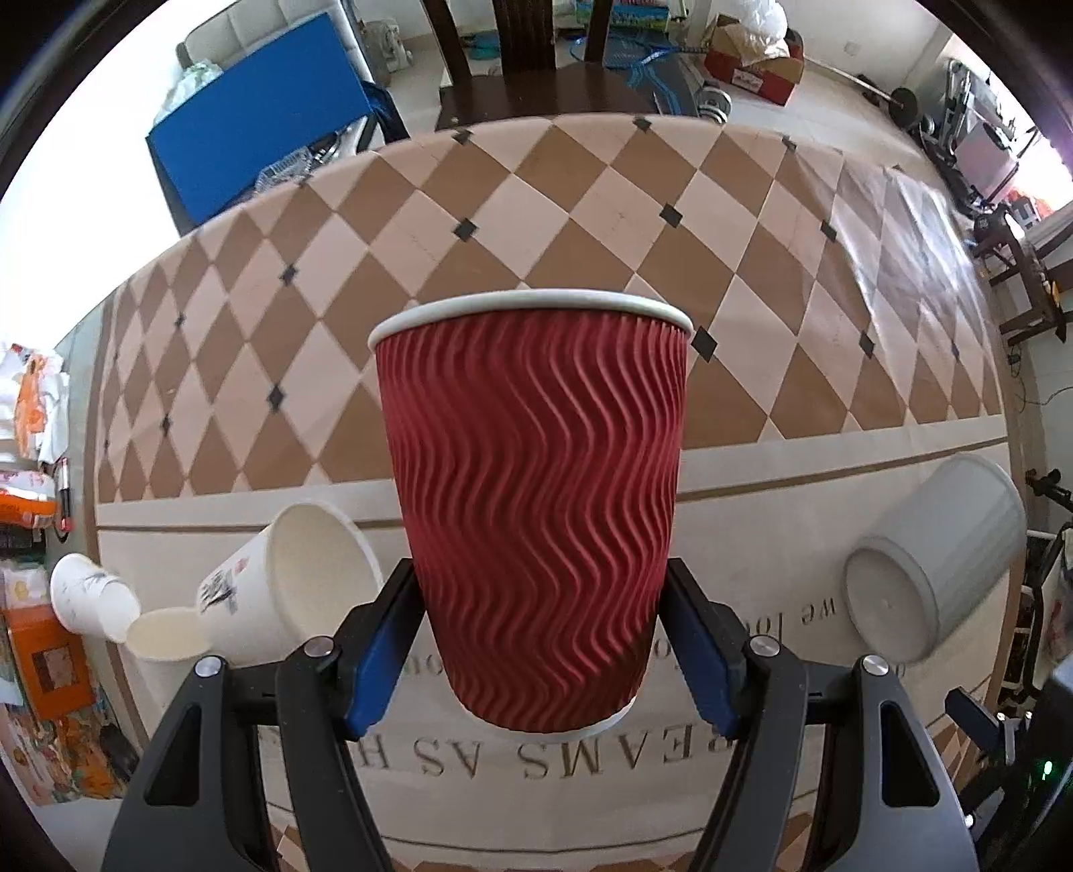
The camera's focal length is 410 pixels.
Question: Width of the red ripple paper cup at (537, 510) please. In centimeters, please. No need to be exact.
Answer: 6 centimetres

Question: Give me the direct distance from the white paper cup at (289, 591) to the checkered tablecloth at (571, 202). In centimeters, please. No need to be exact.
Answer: 25 centimetres

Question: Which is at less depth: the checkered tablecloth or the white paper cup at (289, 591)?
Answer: The white paper cup

